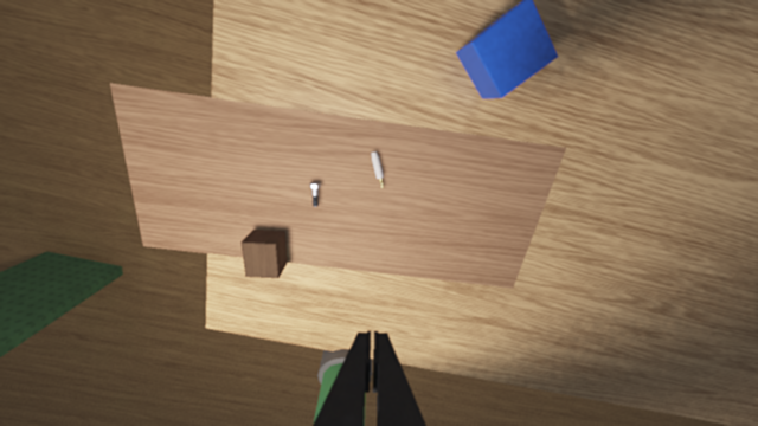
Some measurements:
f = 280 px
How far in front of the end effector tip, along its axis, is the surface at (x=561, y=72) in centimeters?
26.9 cm

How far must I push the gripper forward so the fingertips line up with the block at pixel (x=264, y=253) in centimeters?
22.2 cm

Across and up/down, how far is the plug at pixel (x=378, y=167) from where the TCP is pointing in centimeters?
right 0.2 cm, up 0.7 cm

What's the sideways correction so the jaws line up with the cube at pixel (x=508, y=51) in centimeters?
right 12.1 cm

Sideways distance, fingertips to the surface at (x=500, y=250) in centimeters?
right 17.6 cm

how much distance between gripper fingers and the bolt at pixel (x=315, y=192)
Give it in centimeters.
26.7 cm

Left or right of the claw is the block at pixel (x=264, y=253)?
left

